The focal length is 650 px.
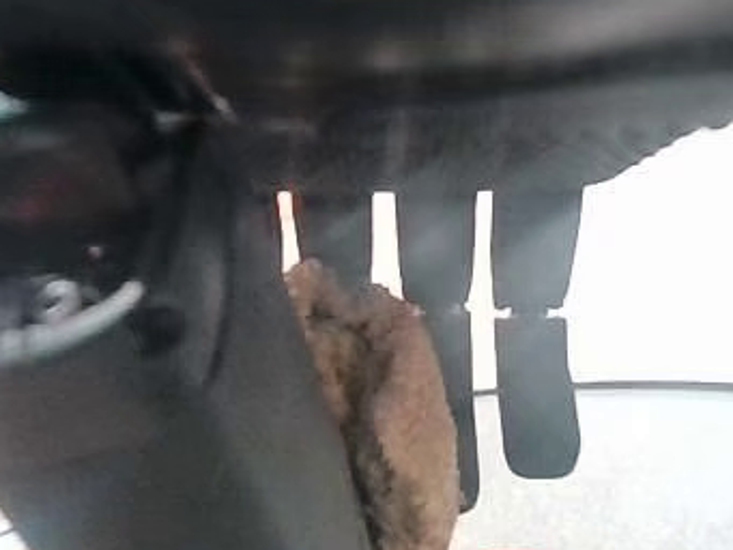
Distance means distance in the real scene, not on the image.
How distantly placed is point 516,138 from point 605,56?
12 millimetres

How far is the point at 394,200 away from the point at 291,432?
50 millimetres

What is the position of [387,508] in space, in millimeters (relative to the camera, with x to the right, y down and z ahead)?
(3, 34, 90)

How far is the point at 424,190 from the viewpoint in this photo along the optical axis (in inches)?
2.83

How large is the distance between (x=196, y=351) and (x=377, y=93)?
2.7 cm

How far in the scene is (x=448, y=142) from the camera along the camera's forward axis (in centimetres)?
6.5

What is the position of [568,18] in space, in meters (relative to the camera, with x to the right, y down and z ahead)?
(0.015, -0.019, 0.051)

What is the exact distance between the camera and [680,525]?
18.2 centimetres

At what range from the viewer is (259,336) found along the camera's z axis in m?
0.062

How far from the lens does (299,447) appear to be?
2.68 inches

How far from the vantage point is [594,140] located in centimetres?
6.3

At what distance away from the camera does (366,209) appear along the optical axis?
0.105 metres

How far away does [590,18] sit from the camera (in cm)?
5.1

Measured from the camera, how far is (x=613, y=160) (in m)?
0.066

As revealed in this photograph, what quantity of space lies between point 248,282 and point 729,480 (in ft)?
0.620

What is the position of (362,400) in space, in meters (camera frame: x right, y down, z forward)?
(-0.001, 0.018, 0.091)
